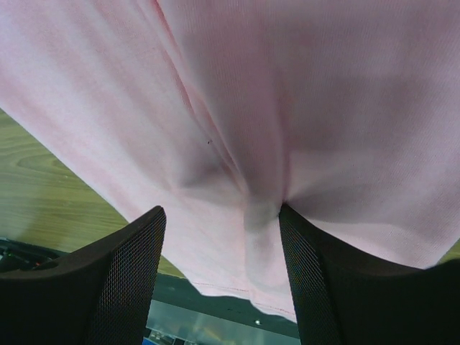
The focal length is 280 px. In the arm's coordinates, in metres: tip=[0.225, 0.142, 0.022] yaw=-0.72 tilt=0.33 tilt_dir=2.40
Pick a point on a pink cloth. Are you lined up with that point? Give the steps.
Pink cloth: at (216, 111)
Spot straight below the gripper: (225, 200)
Gap right in the image ≈ -0.002 m
Gap up in the image ≈ 0.058 m
Image right, in the arm's axes = (cos(yaw), sin(yaw)) = (cos(-0.72), sin(-0.72)) = (0.752, -0.659)
Image up, in the arm's axes = (-sin(yaw), cos(yaw)) = (0.659, 0.752)
Move = gap right * image right + gap up * image up = -0.002 * (0.752, -0.659) + 0.058 * (0.659, 0.752) = (0.037, 0.045) m
Goal = tip + move = (0.225, 0.142) + (0.037, 0.045) = (0.262, 0.187) m
Distance to move = sqrt(0.037^2 + 0.045^2) = 0.058 m
Lined up (within 0.02 m)? 0.058 >= 0.02, so no
